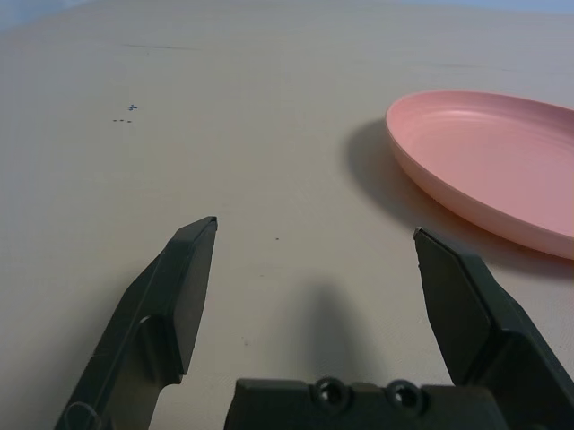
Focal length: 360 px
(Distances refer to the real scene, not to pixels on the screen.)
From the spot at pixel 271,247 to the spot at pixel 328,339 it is 6 centimetres.
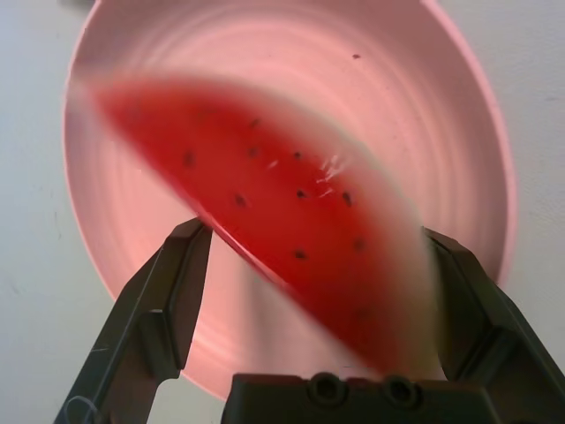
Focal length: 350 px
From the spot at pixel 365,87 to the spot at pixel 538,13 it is 5 centimetres.
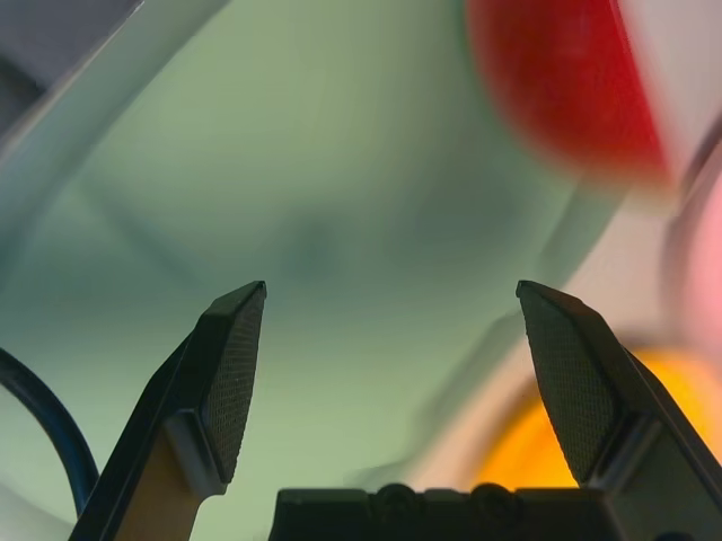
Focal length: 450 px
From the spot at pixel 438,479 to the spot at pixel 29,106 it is 25 centimetres.
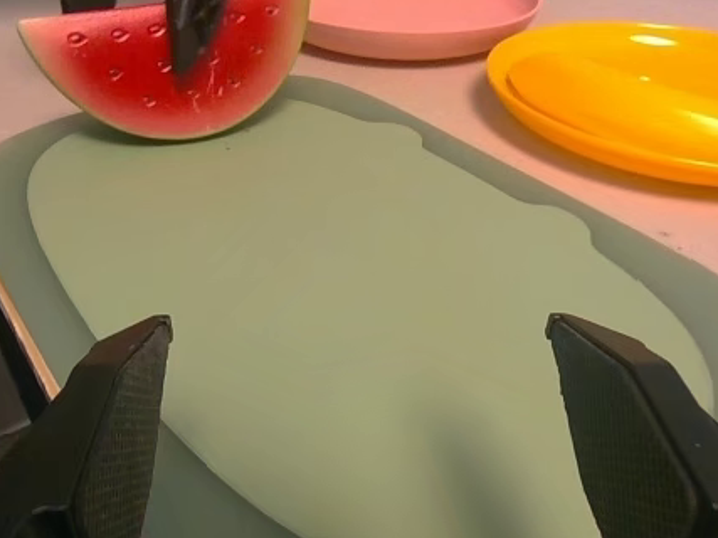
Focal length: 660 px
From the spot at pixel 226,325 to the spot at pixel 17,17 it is 35 centimetres.
